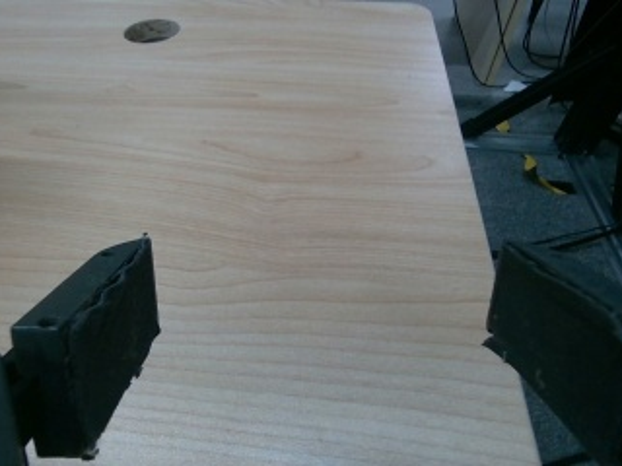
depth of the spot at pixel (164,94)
Approx. 304 mm
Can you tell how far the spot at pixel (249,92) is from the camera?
Approx. 309 mm
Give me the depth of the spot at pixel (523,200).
Approx. 1176 mm
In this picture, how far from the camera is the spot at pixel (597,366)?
Approx. 70 mm
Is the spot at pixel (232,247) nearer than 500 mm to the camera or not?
Yes
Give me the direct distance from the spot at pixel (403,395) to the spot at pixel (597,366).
Approx. 106 mm
